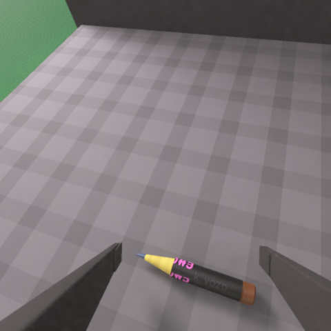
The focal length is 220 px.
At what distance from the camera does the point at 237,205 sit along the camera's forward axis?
18.7 centimetres

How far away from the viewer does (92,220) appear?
0.649 feet

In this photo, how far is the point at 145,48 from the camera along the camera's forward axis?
1.104 ft

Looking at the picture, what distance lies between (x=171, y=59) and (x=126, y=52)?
72mm

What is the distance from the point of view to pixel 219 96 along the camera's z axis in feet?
0.857

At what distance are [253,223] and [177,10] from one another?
0.312m

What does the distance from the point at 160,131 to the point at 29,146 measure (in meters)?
0.146

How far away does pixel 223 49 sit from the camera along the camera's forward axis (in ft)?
1.022

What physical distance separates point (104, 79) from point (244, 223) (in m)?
0.253

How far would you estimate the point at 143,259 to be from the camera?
17.4 centimetres

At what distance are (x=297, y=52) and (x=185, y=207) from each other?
25.9cm

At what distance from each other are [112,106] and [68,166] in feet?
0.296

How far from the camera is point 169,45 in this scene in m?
0.334

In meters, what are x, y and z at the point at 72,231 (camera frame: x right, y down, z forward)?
(-0.078, 0.056, 0.195)

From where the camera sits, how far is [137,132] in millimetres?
247

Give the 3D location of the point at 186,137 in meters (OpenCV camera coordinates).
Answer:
(0.022, -0.029, 0.234)

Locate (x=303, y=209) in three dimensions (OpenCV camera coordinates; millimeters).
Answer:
(112, 36, 177)

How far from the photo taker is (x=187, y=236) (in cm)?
17.9
